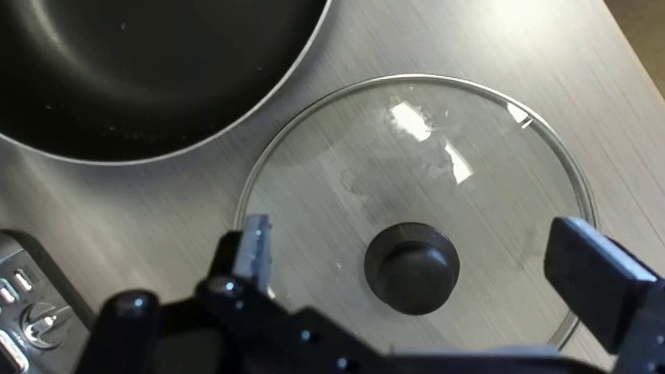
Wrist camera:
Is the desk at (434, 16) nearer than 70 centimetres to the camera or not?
Yes
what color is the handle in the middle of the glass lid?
it's black
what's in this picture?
a gripper is over a clear glass lid with a black knob, with a dark pan and part of a silver appliance nearby on a light surface.
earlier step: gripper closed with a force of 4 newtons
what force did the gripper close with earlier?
4 newtons
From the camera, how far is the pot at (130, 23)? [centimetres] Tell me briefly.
The camera depth at the pot at (130, 23) is 35.6 centimetres.
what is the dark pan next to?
the dark pan is next to the glass lid.
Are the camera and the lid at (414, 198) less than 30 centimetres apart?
No
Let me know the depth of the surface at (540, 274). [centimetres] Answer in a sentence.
In camera coordinates, the surface at (540, 274) has a depth of 36.8 centimetres.
